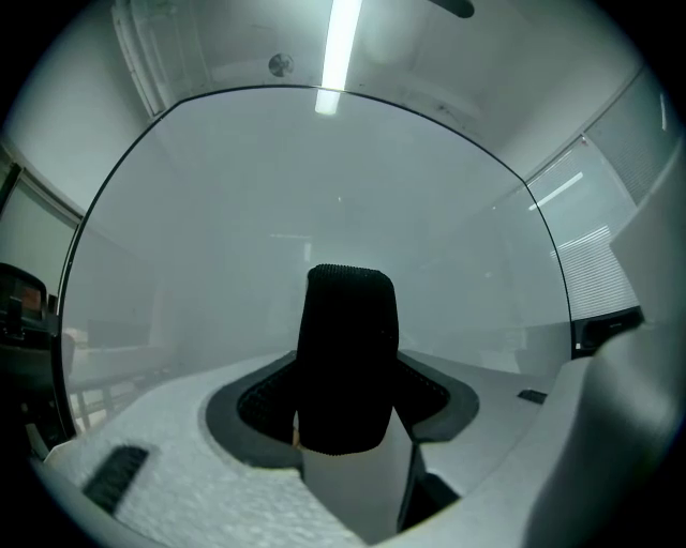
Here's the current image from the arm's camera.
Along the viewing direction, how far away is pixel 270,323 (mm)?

~99 mm

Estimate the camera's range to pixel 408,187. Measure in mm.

~165 mm

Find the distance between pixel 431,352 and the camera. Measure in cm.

~11.5 cm

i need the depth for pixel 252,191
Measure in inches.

~4.9 in

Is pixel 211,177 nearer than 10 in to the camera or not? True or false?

true

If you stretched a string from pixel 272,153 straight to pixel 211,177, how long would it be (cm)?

~6.8 cm

